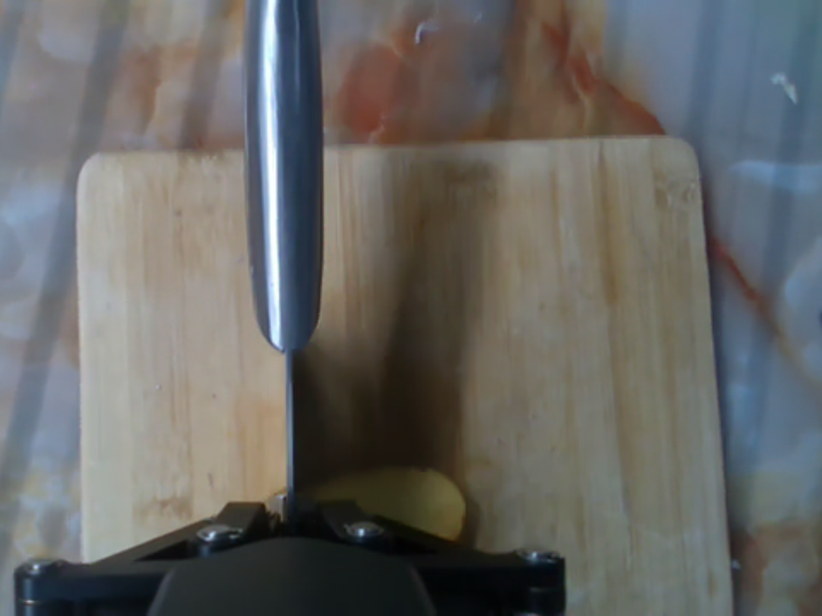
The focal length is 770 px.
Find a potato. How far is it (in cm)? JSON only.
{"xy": [406, 495], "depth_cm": 27.7}
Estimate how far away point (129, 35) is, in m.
0.306
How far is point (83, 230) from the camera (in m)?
0.279
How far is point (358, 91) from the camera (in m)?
0.308
